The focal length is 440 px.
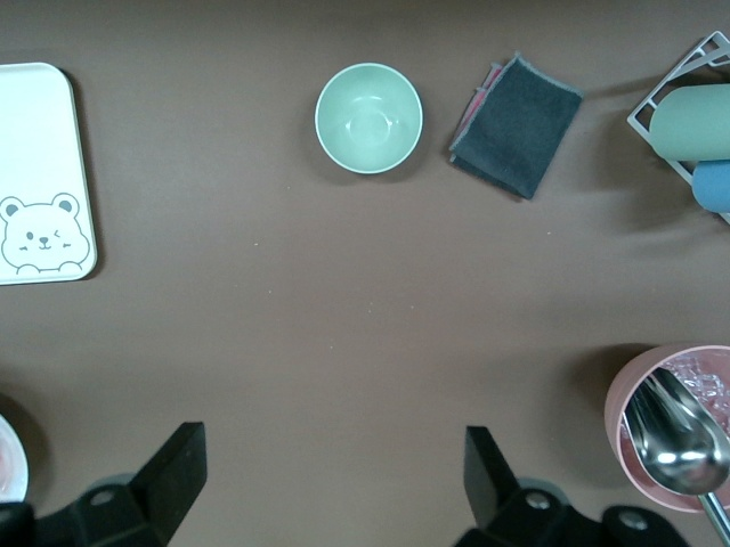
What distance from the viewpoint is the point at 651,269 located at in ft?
1.840

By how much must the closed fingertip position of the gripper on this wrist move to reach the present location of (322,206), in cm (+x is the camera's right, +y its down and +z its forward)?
(-4.7, -14.7, 39.6)

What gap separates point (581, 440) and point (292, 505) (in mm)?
405

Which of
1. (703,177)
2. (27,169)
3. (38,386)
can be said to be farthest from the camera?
(38,386)

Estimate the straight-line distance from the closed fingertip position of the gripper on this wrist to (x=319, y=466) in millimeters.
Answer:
486

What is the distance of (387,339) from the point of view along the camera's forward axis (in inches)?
22.79

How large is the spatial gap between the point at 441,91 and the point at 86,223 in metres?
0.482

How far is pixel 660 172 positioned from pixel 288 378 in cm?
54.4

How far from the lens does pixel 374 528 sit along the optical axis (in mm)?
612

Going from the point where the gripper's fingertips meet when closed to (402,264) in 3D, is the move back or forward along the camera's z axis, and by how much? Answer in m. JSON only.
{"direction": "forward", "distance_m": 0.403}

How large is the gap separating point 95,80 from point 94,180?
12.3 centimetres

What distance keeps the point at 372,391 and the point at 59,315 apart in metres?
0.429

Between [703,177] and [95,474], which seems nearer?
[703,177]

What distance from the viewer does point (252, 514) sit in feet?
2.011

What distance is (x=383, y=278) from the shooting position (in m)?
0.569

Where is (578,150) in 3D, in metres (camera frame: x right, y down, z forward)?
(0.262, -0.155, 0.545)

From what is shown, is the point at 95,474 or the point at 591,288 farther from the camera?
the point at 95,474

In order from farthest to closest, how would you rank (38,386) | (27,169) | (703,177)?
(38,386) → (27,169) → (703,177)

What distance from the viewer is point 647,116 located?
53.5cm

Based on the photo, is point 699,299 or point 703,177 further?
point 699,299

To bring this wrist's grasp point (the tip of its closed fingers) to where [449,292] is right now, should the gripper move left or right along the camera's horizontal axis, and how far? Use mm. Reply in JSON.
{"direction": "right", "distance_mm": 116}

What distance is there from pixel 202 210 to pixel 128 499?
0.499 meters

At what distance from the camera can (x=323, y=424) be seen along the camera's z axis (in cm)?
59.5

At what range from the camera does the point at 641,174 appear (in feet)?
1.793

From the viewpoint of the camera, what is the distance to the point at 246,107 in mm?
546

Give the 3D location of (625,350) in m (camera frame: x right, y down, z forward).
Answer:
(0.338, 0.098, 0.575)

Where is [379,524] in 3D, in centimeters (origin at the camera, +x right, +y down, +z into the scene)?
(1.6, 34.8, 61.1)
